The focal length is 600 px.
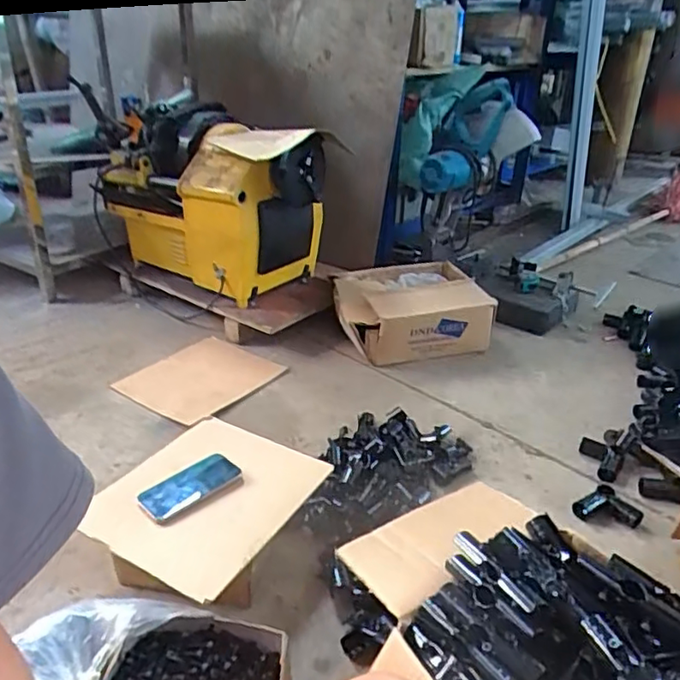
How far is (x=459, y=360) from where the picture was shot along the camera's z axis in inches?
58.55

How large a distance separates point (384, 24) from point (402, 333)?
0.879 meters

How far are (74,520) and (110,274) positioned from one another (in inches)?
63.43

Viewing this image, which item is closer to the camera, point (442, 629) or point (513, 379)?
point (442, 629)

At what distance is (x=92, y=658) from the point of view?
2.214ft

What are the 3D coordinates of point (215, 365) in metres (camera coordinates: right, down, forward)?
(-0.297, 0.060, 1.431)

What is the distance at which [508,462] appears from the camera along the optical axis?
1131 millimetres

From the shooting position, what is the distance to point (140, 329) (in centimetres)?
164.1

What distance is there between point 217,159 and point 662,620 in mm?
1329

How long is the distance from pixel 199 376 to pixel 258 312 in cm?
25.6

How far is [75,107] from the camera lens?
8.468 ft

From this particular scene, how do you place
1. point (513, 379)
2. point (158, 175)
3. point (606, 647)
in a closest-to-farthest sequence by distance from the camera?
point (606, 647)
point (513, 379)
point (158, 175)

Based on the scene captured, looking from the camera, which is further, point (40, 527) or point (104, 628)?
point (104, 628)

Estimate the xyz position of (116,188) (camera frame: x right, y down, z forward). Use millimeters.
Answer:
(-651, -441, 1751)

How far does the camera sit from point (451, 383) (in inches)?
56.37

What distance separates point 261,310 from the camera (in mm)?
1552

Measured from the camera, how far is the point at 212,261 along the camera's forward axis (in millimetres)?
1567

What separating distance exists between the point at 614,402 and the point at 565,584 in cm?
73.2

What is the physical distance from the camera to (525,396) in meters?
1.395

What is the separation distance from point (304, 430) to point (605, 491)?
594 mm

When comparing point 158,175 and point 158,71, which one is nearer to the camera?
point 158,175

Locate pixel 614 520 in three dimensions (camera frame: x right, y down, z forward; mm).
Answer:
(466, 306, 1017)

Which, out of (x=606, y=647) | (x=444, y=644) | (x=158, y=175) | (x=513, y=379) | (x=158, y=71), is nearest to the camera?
(x=606, y=647)
